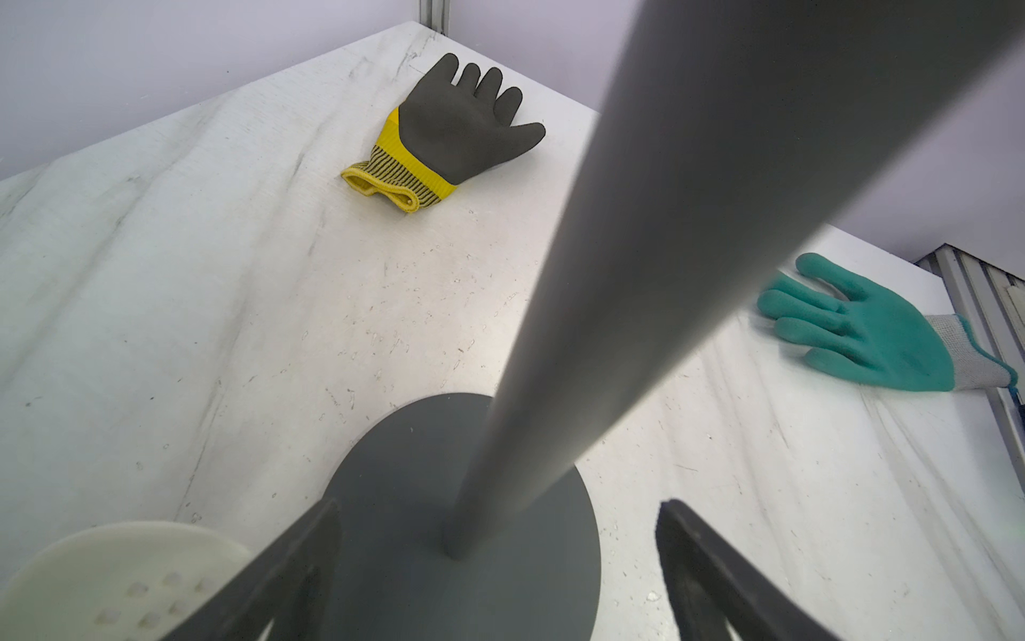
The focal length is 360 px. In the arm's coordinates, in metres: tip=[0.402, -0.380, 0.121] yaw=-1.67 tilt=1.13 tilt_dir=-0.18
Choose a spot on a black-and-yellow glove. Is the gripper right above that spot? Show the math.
Black-and-yellow glove: pixel (459, 127)
Going straight down, the gripper lands at: (473, 558)
Offset right in the picture ~ -0.030 m
Offset up in the picture ~ 0.302 m
Picture right, in the arm's axes = (cos(yaw), sin(yaw)) = (cos(-1.67), sin(-1.67)) = (-0.099, -0.995)
Picture up, in the arm's axes = (-sin(yaw), cos(yaw)) = (0.995, -0.099)
Move = offset right * picture right + offset up * picture up = -0.030 * (-0.099, -0.995) + 0.302 * (0.995, -0.099) = (0.303, 0.000) m
New position = tip + move = (0.402, -0.380) + (0.303, 0.000) = (0.705, -0.380) m
Length of the move = sqrt(0.303**2 + 0.000**2) = 0.303 m
Lined up (within 0.02 m)? 0.303 >= 0.02, so no
